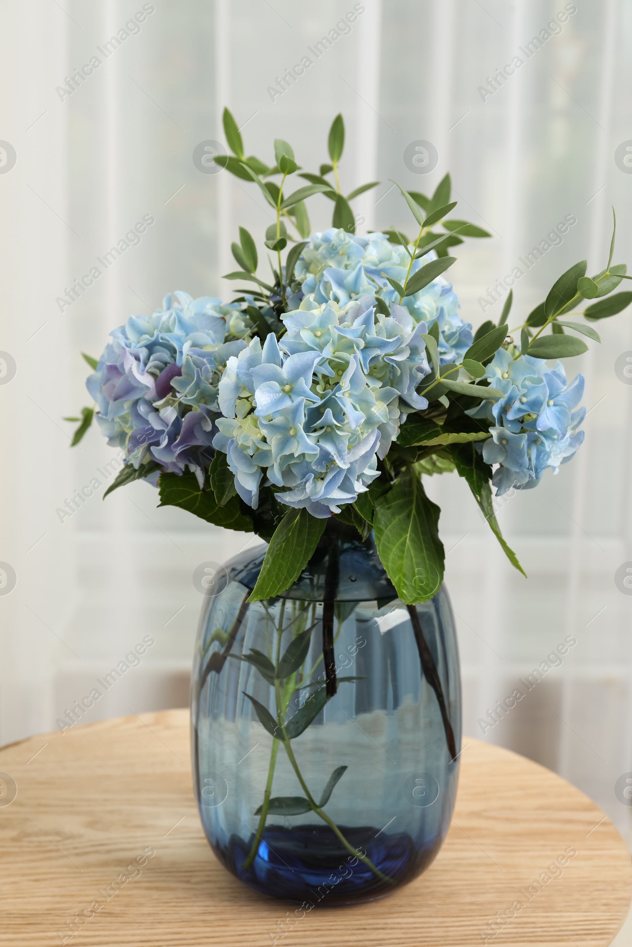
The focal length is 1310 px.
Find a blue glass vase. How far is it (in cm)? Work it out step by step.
Position in the image: (325, 725)
Edge pixels: (328, 524), (328, 904)
Apparent size = 904 - 524 = 380 px
True size ≈ 26.6 cm
Distance = focal length · true size / apparent size = 1310 · 26.6 / 380 = 91.7 cm
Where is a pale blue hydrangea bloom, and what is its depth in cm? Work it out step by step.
Position in the image: (319, 401)
Edge pixels: (238, 493), (407, 309)
Apparent size = √((407 - 238)² + (493 - 309)²) = 250 px
True size ≈ 15.2 cm
Distance = focal length · true size / apparent size = 1310 · 15.2 / 250 = 79.6 cm
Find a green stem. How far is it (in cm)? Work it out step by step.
Position in the image: (325, 815)
Edge pixels: (281, 723), (390, 883)
Apparent size = √((390 - 281)² + (883 - 723)²) = 194 px
True size ≈ 13.3 cm
Distance = focal length · true size / apparent size = 1310 · 13.3 / 194 = 89.8 cm
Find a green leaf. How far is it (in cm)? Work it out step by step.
Position in the image: (409, 540)
Edge pixels: (402, 474), (419, 601)
Apparent size = √((419 - 402)² + (601 - 474)²) = 128 px
True size ≈ 8.5 cm
Distance = focal length · true size / apparent size = 1310 · 8.5 / 128 = 87.0 cm
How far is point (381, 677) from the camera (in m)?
0.904
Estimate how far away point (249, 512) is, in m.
0.897
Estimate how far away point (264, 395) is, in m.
0.779
